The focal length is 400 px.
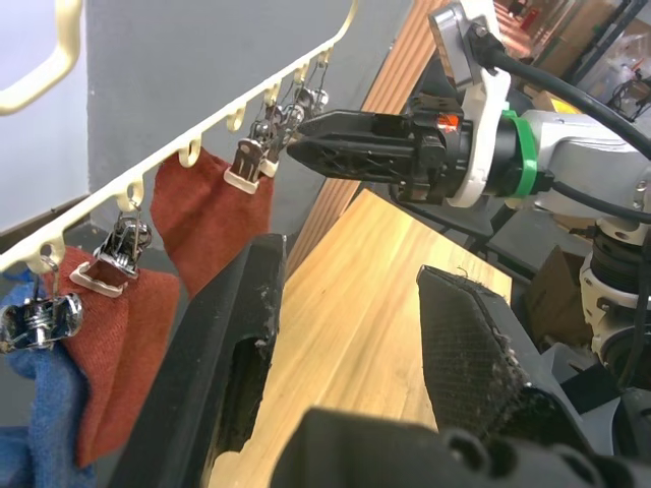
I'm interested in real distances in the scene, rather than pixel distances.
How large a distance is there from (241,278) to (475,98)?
7.48 inches

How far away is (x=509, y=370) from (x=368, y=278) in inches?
18.63

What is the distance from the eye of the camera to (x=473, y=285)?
84mm

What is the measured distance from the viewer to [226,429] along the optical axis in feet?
0.213

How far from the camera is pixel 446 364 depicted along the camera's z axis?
83mm

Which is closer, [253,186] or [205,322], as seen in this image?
[205,322]

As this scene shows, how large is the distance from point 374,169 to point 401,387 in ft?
0.937

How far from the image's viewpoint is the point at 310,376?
421 millimetres

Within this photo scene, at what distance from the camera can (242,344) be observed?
0.208 ft

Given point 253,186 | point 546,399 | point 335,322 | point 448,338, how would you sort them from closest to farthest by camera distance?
point 546,399
point 448,338
point 253,186
point 335,322

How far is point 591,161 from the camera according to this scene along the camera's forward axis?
222mm

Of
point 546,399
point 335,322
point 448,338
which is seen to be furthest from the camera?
point 335,322

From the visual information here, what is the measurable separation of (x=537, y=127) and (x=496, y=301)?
0.193 metres

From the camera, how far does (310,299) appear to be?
1.631 feet

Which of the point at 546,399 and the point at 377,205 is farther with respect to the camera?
the point at 377,205

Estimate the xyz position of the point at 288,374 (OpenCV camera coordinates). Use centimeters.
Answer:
(-4.0, 13.6, 41.8)

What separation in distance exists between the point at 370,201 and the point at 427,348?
1.875ft

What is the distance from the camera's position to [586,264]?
12.16 inches

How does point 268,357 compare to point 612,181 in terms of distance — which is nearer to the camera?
point 268,357

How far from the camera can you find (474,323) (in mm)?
75

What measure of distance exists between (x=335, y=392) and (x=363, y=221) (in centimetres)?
28.5

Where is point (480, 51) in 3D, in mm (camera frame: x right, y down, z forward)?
(76, -95, 194)

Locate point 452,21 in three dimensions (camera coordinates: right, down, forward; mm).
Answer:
(61, -108, 192)
